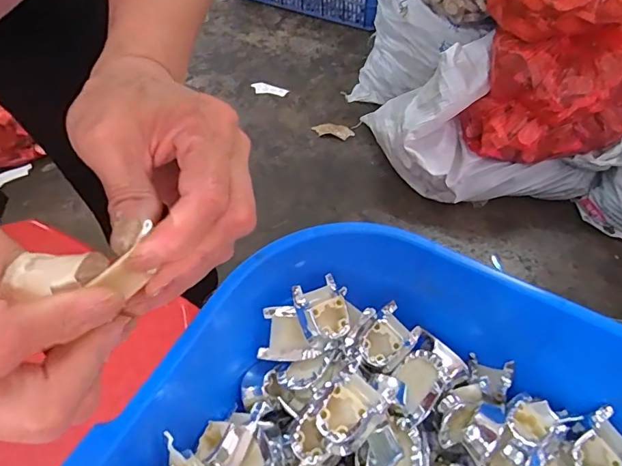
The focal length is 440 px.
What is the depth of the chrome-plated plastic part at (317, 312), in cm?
35.0
